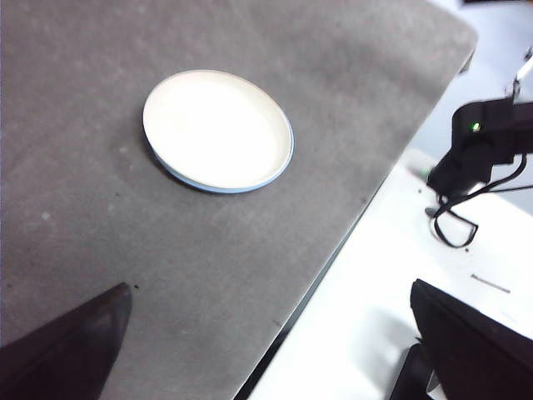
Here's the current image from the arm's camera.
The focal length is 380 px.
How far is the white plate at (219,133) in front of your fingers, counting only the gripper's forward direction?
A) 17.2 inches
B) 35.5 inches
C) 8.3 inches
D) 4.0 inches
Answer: A)
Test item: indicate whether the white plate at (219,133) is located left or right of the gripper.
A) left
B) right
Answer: A)
